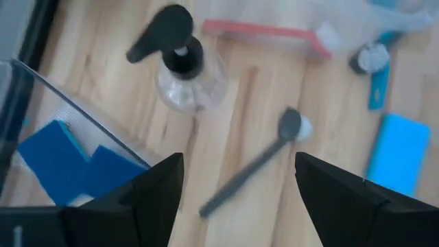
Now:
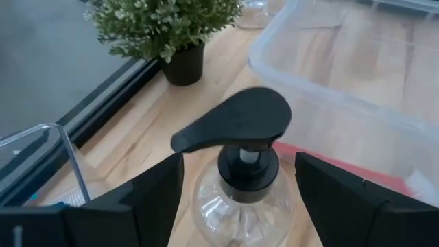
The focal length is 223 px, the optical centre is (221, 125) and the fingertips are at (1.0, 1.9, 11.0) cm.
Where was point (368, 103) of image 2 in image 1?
out of view
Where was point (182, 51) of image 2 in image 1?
out of view
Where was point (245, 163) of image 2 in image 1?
[180, 55]
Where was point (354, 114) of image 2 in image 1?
out of view
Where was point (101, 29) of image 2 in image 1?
out of view
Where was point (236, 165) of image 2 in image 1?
[176, 59]
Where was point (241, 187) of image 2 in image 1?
[184, 70]
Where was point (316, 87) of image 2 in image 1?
out of view
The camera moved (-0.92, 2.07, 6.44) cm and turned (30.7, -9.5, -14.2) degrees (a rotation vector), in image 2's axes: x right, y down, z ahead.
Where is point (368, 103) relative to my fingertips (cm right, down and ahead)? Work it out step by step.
Match in image 1: out of view, so can't triangulate
Depth by eye ≈ 15.2 cm
Right of the camera = (x - centre x) * depth / focal length = (368 - 221) * 15.2 / 223 = 10.0 cm
Down from the camera = (y - centre y) * depth / focal length = (103 - 125) * 15.2 / 223 = -1.5 cm
From the fingertips = (right, down, depth) - fingertips = (10.0, -1.5, 15.2) - (1.0, 1.9, 11.0) = (9.0, -3.4, 4.2) cm
Between the fingers? no
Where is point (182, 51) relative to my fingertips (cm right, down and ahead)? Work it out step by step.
Match in image 1: out of view, so can't triangulate
Depth by eye ≈ 30.7 cm
Right of the camera = (x - centre x) * depth / focal length = (182 - 221) * 30.7 / 223 = -5.4 cm
Down from the camera = (y - centre y) * depth / focal length = (51 - 125) * 30.7 / 223 = -10.2 cm
From the fingertips = (right, down, depth) - fingertips = (-5.4, -10.2, 30.7) - (1.0, 1.9, 11.0) = (-6.4, -12.1, 19.7) cm
Between the fingers? no
